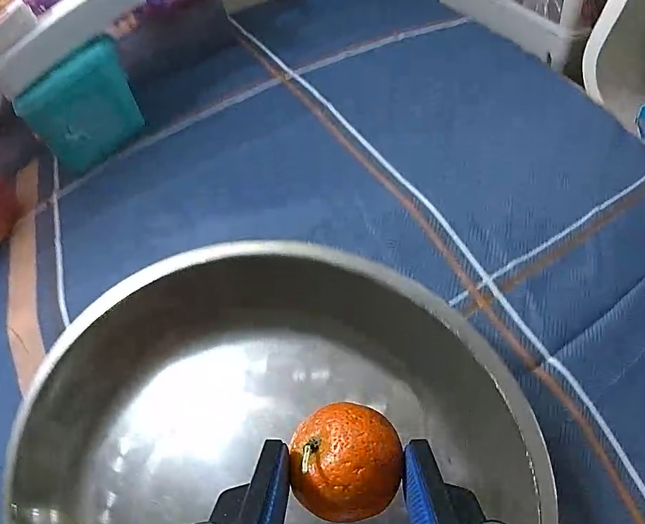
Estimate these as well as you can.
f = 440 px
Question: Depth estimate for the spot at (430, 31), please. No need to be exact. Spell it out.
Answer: three hundred thirty-eight millimetres

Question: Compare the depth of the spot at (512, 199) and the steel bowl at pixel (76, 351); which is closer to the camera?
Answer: the steel bowl at pixel (76, 351)

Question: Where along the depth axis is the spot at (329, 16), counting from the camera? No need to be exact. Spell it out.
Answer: three hundred seventy-one millimetres

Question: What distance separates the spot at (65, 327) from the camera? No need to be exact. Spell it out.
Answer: two hundred ten millimetres

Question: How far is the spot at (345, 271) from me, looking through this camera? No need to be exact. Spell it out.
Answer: one hundred seventy-seven millimetres

